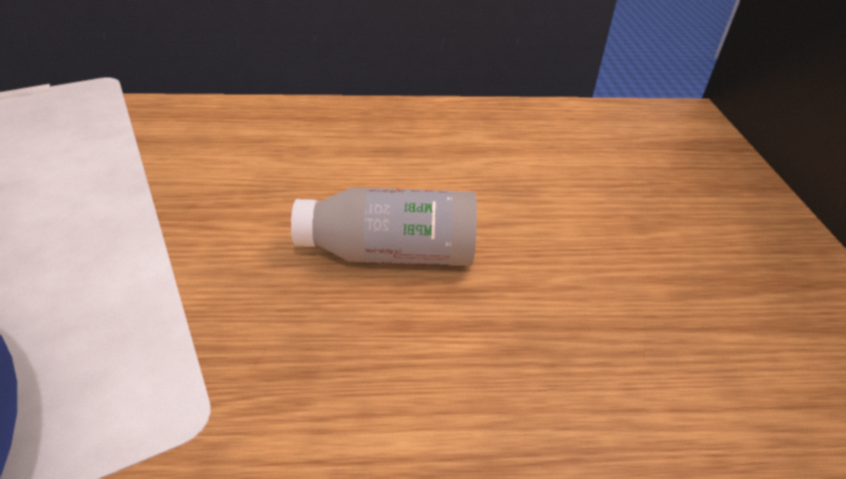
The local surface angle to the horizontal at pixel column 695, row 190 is 0 deg.
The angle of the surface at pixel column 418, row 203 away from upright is 79 deg.
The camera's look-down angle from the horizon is 41 deg.
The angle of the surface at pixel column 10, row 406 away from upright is 62 deg.
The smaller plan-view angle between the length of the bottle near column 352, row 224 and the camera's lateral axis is 1 deg.
